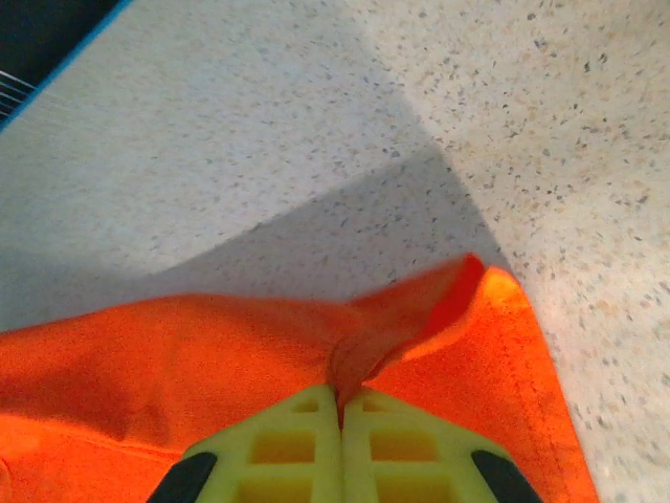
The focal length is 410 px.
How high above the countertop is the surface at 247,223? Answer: It's 0 mm up.
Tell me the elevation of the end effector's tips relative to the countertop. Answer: The drop is 112 mm.
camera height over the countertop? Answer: The camera is at 196 mm.
